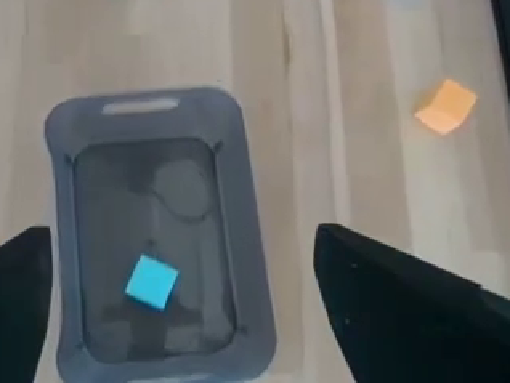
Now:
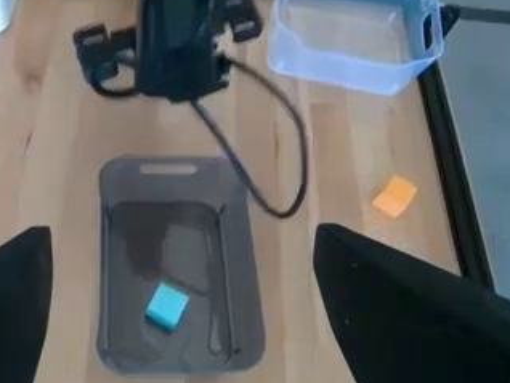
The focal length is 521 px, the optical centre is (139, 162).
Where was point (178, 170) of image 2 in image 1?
[155, 106]
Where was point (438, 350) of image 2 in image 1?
on the gripper
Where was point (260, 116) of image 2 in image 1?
[264, 8]
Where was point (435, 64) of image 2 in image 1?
out of view
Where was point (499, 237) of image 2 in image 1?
out of view
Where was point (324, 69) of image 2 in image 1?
out of view
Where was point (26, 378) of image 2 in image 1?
on the gripper
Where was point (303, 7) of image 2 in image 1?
out of view
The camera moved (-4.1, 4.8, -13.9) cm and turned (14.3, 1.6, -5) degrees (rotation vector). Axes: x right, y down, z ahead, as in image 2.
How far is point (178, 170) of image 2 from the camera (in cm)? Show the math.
Match in image 1: (155, 106)
Lens distortion: small
With the camera's turn undone = (155, 106) rotated by (-14.3, -1.6, 5) degrees = (140, 238)
Parallax in y = 238 - 170 = 68 px
Pixels from centre = 238 - 162 = 76 px
Depth = (focal length · move down - pixels from centre · move ahead) / parallax = (521 · 4.8 - 76 · (-13.9)) / 68 = (2500.8 - (-1056.4)) / 68 = 3557.2 / 68 = 52.3 cm
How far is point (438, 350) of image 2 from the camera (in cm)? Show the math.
Match in image 1: it moves with the camera, so can't triangulate
Depth ≈ 6.9 cm
